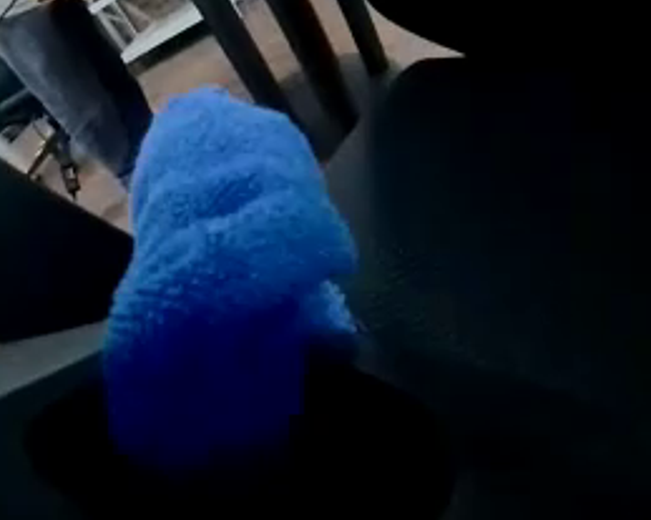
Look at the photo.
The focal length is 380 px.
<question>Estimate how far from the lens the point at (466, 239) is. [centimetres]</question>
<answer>roughly 13.1 cm</answer>
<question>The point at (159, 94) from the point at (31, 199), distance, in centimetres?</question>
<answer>roughly 202.0 cm</answer>
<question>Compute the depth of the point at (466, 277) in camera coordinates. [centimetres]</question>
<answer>roughly 12.5 cm</answer>
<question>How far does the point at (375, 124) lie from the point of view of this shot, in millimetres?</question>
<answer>roughly 175 mm</answer>
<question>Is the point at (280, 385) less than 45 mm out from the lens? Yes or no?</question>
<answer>no</answer>
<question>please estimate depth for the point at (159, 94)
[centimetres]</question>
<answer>roughly 175.8 cm</answer>
